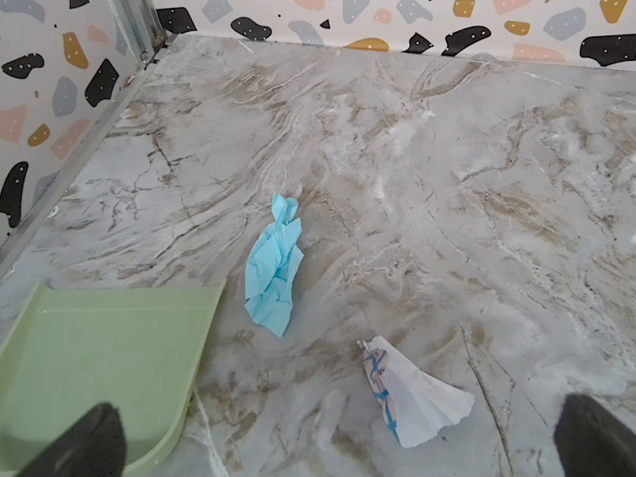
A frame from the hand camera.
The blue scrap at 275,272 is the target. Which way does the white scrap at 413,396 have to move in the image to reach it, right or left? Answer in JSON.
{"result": "left"}
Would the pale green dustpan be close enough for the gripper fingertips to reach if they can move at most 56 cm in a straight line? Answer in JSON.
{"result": true}
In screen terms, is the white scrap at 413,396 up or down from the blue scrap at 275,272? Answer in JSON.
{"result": "down"}
